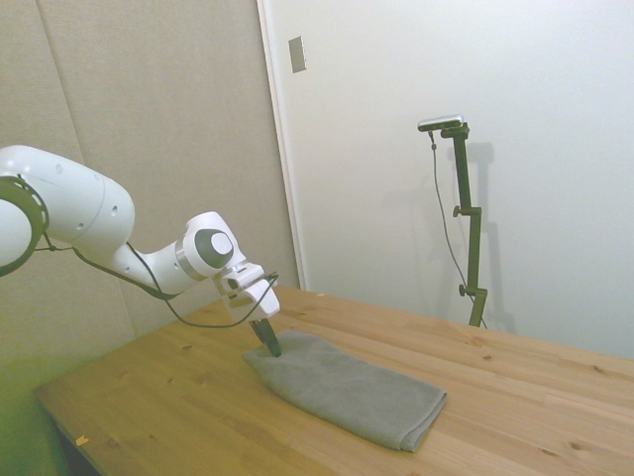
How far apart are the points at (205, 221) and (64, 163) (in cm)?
31.7
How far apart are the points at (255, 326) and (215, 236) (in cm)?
23.7
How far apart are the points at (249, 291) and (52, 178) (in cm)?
39.6
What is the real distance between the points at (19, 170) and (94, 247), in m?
0.145
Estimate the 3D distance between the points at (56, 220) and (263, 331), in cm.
46.8
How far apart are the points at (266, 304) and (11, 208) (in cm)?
46.6
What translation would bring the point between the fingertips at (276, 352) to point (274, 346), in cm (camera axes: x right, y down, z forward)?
-0.3, -1.7, -1.3
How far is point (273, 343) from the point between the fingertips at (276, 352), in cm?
2.8
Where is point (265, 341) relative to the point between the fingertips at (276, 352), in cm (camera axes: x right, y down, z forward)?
-2.3, -2.7, -1.2
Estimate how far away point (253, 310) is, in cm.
82.2
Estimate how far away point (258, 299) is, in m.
0.774
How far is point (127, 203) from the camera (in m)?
0.570
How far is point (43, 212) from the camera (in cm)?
47.9
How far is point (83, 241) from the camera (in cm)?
54.0
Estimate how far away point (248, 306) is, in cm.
83.2
